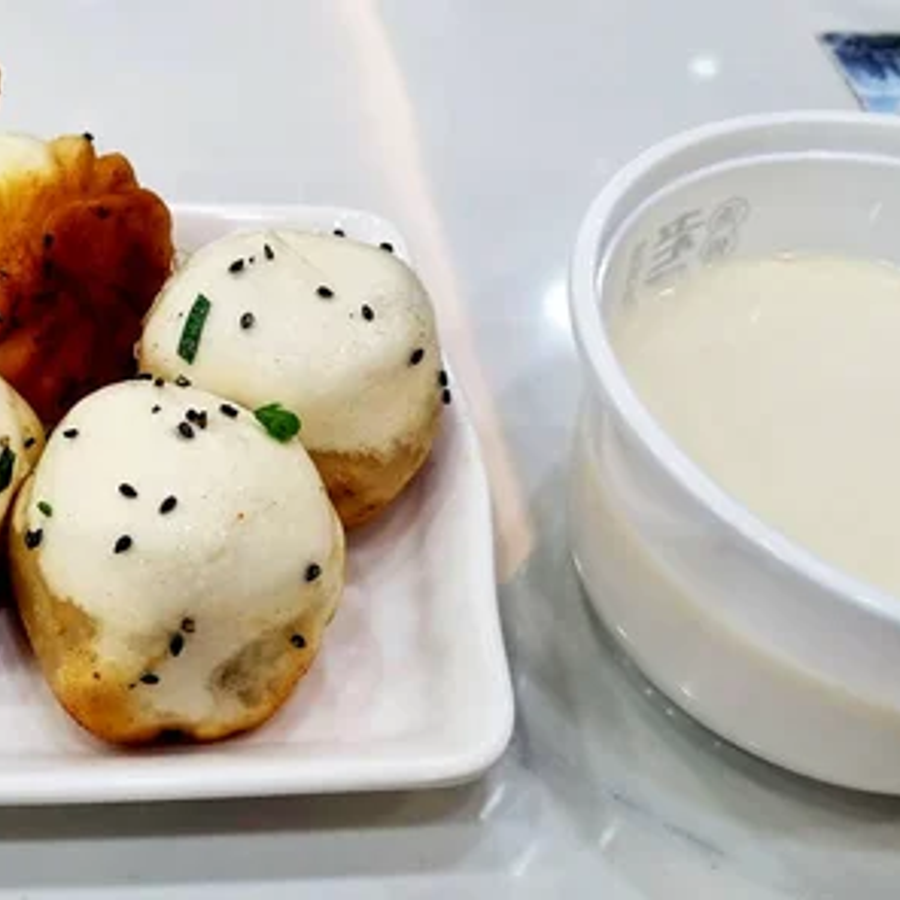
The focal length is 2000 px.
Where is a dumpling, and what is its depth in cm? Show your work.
Pixel: (174, 564)
Edges: (156, 384), (190, 737)
Size in pixels = √((190 − 156)² + (737 − 384)²) = 355 px
True size ≈ 5.7 cm
Distance from the camera = focal length × true size ÷ size in pixels = 2000 × 5.7 ÷ 355 = 32.1 cm
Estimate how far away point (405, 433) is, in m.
0.356
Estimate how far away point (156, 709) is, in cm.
32.4
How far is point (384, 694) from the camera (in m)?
0.340
